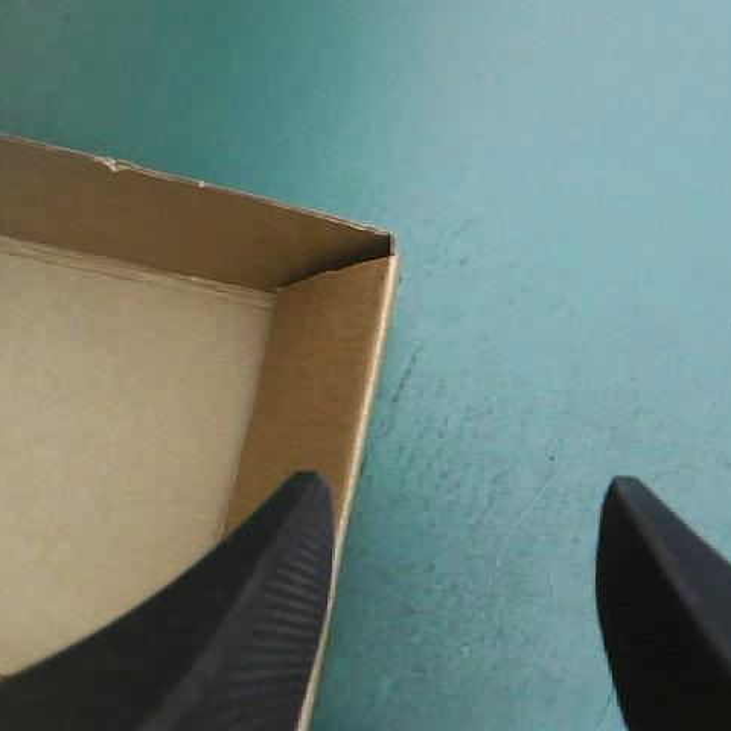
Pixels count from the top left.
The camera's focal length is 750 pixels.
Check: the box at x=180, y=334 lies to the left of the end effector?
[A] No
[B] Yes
[B]
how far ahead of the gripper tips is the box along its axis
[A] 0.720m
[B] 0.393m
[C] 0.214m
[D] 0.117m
[C]
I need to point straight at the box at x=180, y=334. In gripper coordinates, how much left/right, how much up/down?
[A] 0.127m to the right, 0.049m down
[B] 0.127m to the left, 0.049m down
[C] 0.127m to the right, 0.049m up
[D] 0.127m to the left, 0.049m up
[B]
